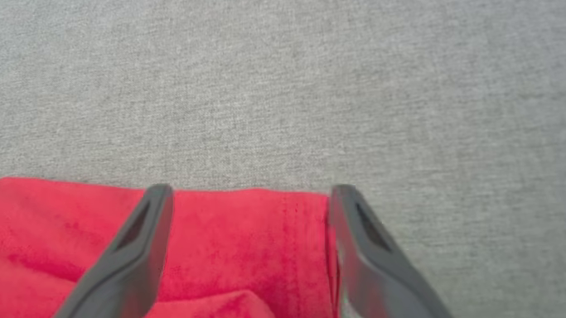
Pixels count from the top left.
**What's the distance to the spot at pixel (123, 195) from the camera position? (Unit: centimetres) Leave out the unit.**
17.8

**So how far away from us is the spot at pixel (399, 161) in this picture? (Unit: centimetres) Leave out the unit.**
16.4

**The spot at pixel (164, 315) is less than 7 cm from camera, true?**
no

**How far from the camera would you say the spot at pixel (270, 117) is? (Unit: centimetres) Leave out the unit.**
18.2

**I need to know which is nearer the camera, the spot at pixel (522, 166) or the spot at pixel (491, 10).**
spot at pixel (522, 166)

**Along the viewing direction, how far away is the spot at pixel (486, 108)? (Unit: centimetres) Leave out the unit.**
16.7

